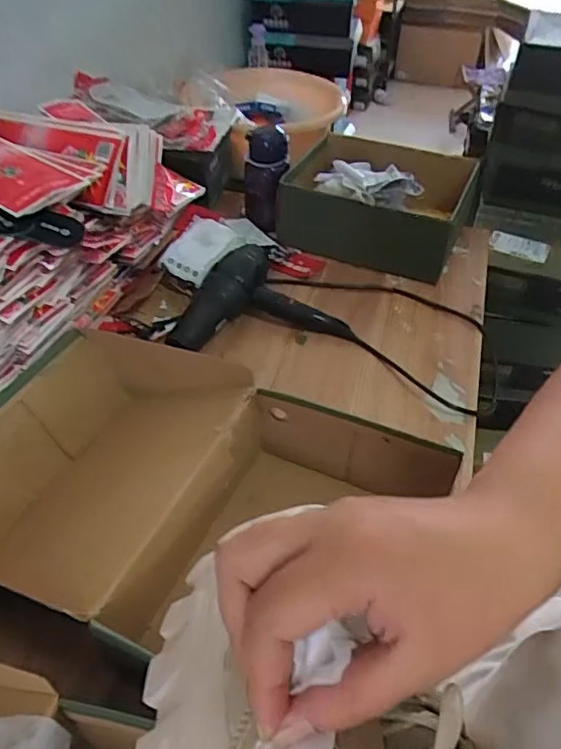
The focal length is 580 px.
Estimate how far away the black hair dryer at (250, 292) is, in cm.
95.5
